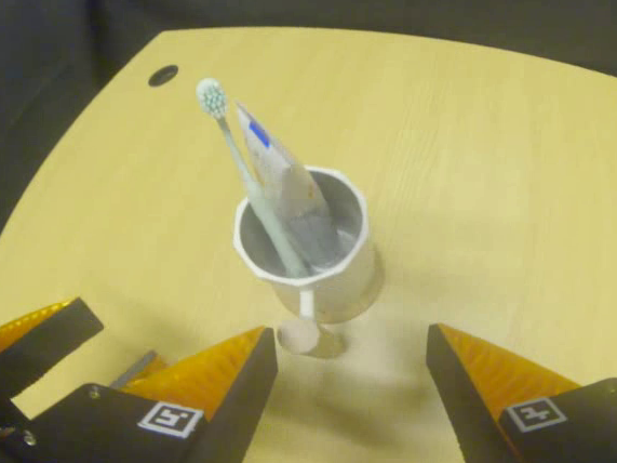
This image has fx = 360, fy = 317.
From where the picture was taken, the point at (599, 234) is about 9.2 inches away.
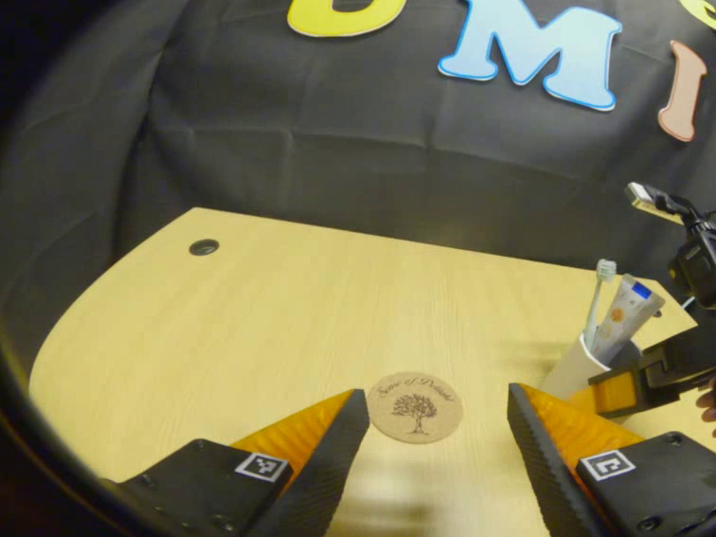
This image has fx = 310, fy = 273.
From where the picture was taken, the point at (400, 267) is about 20.9 inches away.
